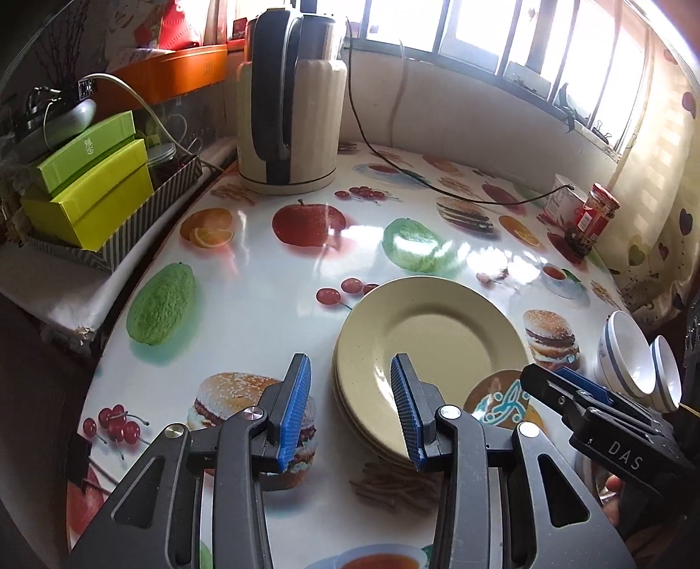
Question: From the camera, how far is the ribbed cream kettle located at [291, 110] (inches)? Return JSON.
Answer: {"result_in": 9.6}

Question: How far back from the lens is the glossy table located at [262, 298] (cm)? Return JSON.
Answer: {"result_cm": 22.6}

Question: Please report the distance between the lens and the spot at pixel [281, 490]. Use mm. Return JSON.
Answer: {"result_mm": 136}

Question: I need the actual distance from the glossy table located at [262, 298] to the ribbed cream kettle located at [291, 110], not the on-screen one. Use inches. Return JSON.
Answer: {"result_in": 8.2}

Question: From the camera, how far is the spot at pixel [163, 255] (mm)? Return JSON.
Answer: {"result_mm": 241}

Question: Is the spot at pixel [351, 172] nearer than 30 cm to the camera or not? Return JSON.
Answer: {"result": false}

